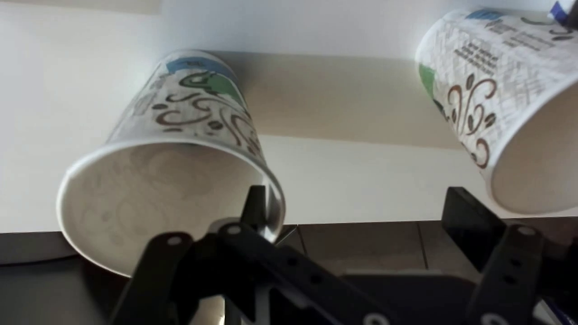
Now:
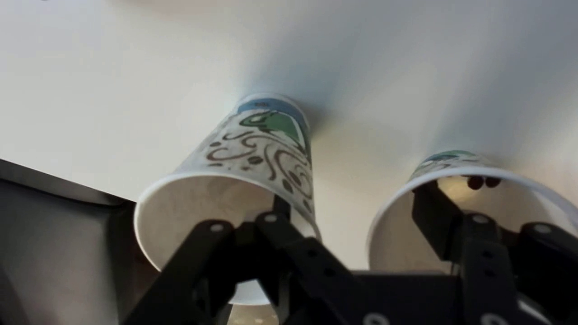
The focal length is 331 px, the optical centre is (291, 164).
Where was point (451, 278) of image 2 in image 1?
on the gripper
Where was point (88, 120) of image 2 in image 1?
[23, 159]
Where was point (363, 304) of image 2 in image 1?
on the gripper
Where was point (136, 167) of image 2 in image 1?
hidden
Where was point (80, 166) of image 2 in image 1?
[33, 213]
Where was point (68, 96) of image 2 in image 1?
out of view
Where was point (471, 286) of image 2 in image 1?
on the gripper
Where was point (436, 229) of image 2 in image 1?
on the gripper
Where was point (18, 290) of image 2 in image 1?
out of view
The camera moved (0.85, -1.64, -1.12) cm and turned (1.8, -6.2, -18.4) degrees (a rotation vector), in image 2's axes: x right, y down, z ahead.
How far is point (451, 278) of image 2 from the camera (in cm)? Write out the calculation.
Match in image 1: it moves with the camera, so can't triangulate
Depth ≈ 9.4 cm
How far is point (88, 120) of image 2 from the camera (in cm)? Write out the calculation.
Match in image 1: (23, 159)
Lens distortion: small
With the camera's turn undone = (23, 159) rotated by (-1.8, 6.2, 18.4) degrees = (90, 97)
Disparity in y = 97 − 120 = -23 px
Pixels from centre = 97 − 164 = -67 px
Depth = (focal length × move down − pixels from centre × move ahead) / disparity = (331 × (-1.64) − (-67) × (-1.12)) / (-23) = (-542.84 − 75.04) / (-23) = -617.88 / (-23) = 26.9 cm
